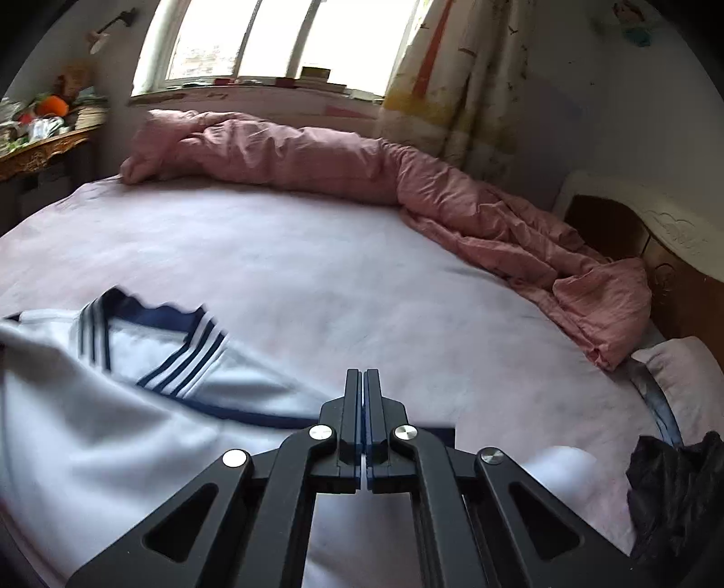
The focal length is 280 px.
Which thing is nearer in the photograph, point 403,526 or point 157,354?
point 403,526

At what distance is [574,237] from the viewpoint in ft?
2.21

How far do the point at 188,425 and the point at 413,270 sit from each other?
17.44 inches

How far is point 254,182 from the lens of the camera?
0.73 meters

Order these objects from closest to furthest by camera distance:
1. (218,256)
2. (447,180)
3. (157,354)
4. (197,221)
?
(157,354)
(218,256)
(197,221)
(447,180)

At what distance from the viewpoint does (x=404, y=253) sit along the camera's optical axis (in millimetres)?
569

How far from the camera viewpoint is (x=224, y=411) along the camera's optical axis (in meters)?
0.20

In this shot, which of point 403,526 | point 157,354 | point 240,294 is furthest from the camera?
point 240,294

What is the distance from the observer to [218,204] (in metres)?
0.56

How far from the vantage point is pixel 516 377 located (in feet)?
1.09

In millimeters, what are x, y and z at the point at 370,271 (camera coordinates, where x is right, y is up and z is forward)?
(16, 57, 465)

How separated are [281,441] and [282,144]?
2.610 ft

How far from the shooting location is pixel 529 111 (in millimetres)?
876

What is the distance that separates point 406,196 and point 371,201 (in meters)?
0.12

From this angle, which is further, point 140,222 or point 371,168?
point 371,168

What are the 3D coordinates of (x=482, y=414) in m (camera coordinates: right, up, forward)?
(0.131, -0.118, 0.267)

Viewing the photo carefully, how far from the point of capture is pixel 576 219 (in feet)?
3.29

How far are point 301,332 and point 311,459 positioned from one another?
0.824 feet

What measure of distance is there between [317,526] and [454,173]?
0.88m

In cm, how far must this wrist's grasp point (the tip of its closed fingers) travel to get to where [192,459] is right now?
14.7

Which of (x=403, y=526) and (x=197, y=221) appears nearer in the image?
(x=403, y=526)

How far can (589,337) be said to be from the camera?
1.445ft

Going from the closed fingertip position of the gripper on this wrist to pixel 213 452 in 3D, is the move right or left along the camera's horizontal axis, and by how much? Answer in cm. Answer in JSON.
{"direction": "left", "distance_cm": 11.1}

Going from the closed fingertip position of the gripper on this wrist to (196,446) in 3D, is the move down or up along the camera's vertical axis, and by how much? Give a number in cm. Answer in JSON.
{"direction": "down", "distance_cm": 7.0}

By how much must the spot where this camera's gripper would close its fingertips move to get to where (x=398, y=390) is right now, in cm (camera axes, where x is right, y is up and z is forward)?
(3.7, -5.0, 14.8)

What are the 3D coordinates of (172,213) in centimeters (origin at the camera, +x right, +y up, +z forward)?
(-40.9, 20.1, 47.9)

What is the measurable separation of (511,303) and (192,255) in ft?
1.92
